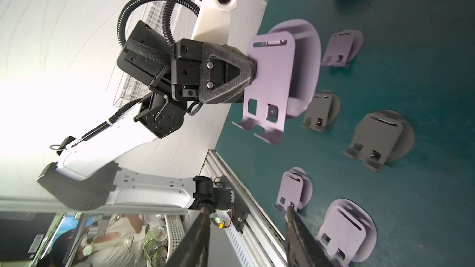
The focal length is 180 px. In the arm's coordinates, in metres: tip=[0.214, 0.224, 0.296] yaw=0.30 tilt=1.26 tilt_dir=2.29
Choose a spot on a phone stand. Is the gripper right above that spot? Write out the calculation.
Phone stand: at (274, 81)
Spot straight below the gripper: (412, 237)
Error right in the image ≈ 0.012 m (measured in the arm's xy plane; from this camera angle, the point appears left of the landing spot)
Error up in the image ≈ 0.098 m
Image right, in the arm's axes = (cos(yaw), sin(yaw)) = (cos(0.30), sin(0.30)) = (0.955, 0.296)
Image up, in the arm's axes = (-sin(yaw), cos(yaw)) = (-0.296, 0.955)
Move = error right · image right + error up · image up = 0.012 · (0.955, 0.296) + 0.098 · (-0.296, 0.955) = (-0.018, 0.097) m
Target = tip + move = (0.214, 0.224) + (-0.018, 0.097) = (0.196, 0.321) m
Length of the move = √((-0.018)² + 0.097²) = 0.099 m
Lined up (within 0.02 m)? 0.099 ≥ 0.02, so no
